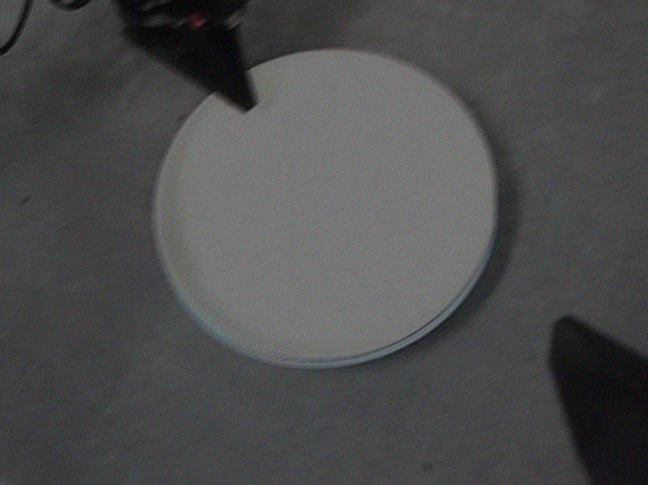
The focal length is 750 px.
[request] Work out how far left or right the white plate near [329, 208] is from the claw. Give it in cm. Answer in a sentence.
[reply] To line the gripper up with the white plate near [329, 208], it needs to move 3.5 centimeters right.
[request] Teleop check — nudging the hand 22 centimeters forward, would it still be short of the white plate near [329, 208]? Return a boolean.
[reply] True
